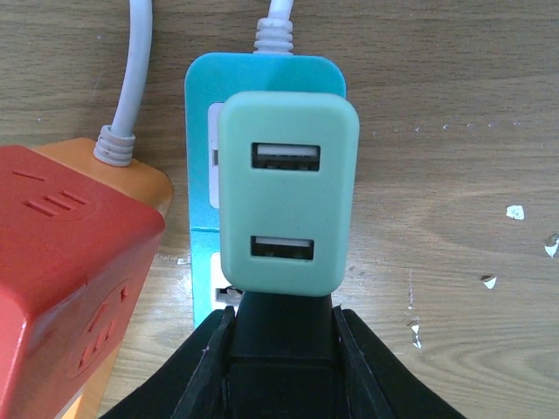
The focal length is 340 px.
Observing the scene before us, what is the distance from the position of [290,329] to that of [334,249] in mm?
25

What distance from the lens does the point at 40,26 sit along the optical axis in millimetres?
129

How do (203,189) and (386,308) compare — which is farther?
(386,308)

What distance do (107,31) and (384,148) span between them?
0.375 feet

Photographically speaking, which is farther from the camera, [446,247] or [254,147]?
[446,247]

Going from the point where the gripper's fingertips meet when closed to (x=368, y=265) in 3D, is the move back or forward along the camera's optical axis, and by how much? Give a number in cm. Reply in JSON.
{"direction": "forward", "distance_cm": 5.2}

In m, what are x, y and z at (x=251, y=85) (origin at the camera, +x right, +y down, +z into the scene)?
(-0.009, -0.037, 0.100)

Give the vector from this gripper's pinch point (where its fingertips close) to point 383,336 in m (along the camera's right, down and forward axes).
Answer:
(0.047, 0.025, 0.062)

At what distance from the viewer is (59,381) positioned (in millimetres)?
84

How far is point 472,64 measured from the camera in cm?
12.0

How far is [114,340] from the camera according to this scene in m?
0.115

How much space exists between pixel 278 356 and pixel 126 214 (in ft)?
0.202

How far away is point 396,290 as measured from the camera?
15.0cm

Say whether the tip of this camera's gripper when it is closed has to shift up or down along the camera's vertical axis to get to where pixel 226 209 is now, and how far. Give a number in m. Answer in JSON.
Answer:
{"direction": "up", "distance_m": 0.033}

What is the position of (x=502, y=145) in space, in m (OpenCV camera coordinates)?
(0.083, -0.025, 0.127)

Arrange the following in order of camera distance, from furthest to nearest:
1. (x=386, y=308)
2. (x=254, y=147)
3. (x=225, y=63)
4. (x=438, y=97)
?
1. (x=386, y=308)
2. (x=438, y=97)
3. (x=225, y=63)
4. (x=254, y=147)

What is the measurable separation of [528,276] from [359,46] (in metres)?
0.117

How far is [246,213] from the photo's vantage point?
6.5 cm

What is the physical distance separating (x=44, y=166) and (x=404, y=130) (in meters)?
0.124

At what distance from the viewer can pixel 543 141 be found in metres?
0.125

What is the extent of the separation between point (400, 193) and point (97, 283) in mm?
110

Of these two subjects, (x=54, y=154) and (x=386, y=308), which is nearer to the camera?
(x=54, y=154)

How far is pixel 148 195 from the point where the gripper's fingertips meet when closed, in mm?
69

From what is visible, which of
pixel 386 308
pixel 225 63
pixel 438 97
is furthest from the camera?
pixel 386 308

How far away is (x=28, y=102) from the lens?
139 mm

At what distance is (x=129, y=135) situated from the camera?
131 mm

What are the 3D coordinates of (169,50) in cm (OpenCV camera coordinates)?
(-4.2, -6.1, 12.8)
